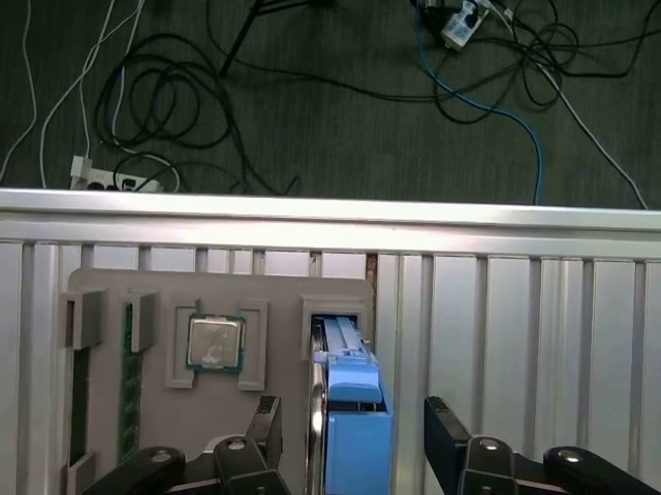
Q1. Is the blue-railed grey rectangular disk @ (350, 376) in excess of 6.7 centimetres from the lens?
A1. Yes

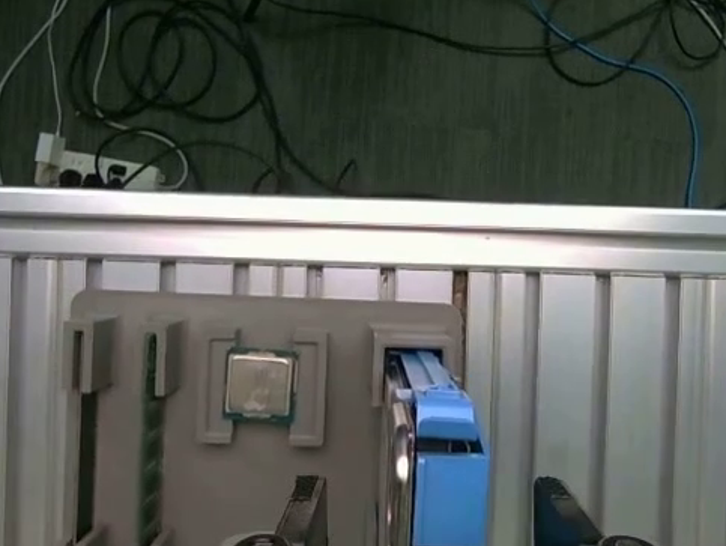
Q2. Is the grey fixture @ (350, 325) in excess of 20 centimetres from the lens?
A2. Yes

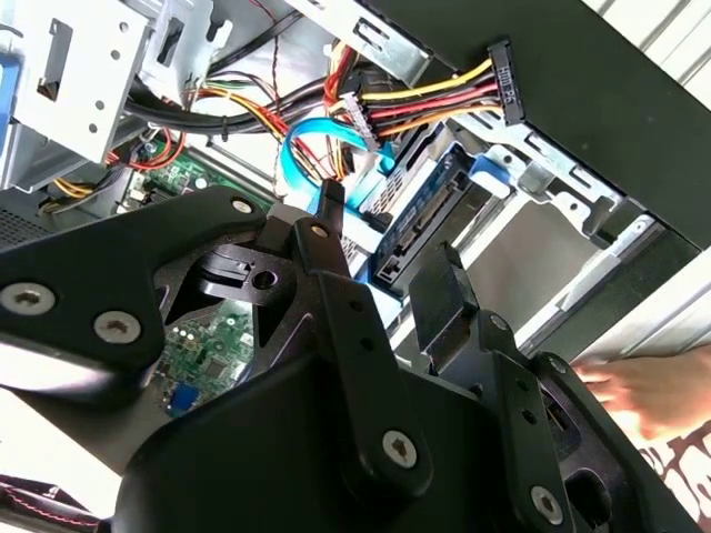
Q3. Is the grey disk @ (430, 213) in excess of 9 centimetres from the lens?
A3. Yes

